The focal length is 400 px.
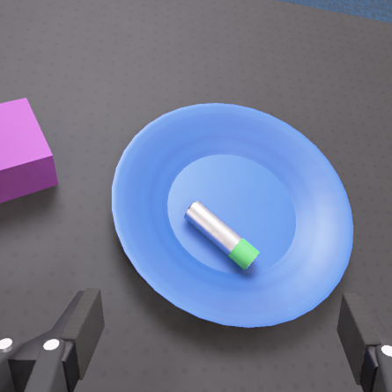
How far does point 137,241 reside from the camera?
0.756ft

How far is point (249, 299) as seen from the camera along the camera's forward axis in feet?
0.753

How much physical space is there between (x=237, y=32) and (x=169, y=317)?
0.849ft

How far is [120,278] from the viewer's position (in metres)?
0.235

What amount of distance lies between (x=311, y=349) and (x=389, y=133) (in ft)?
0.670

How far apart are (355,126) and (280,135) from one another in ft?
0.282

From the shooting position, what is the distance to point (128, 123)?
11.35 inches

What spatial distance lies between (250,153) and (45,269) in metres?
0.154

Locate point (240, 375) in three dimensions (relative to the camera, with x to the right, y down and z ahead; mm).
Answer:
(24, 99, 221)

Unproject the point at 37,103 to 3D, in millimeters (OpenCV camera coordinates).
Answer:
(-107, -63, 282)

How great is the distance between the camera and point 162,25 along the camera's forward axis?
345 mm

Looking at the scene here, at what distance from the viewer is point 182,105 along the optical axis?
307 mm

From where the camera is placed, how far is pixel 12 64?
294mm

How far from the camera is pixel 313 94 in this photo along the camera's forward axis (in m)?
0.341

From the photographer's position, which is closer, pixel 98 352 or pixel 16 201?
pixel 98 352
